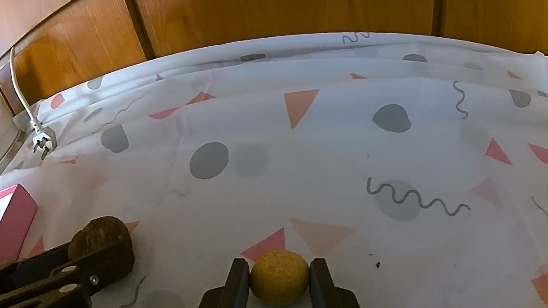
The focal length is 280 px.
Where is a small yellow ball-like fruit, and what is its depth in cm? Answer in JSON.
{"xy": [280, 273], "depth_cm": 11.0}
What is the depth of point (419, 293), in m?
0.111
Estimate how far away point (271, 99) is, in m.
0.192
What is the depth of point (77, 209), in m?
0.175
